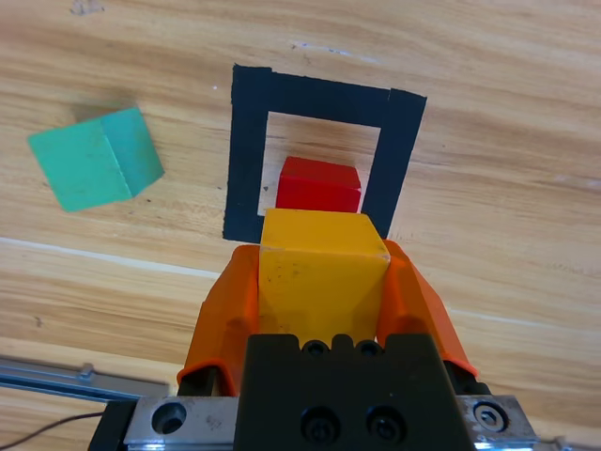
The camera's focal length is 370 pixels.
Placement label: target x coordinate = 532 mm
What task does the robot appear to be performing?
Moving or stacking blocks
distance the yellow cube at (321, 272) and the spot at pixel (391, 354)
About 0.049 m.
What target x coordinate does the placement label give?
532 mm
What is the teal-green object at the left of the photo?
A cube-shaped block
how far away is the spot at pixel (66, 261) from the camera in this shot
Close to 0.252 m.
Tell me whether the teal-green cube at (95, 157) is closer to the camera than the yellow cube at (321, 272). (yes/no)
No
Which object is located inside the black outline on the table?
The red block
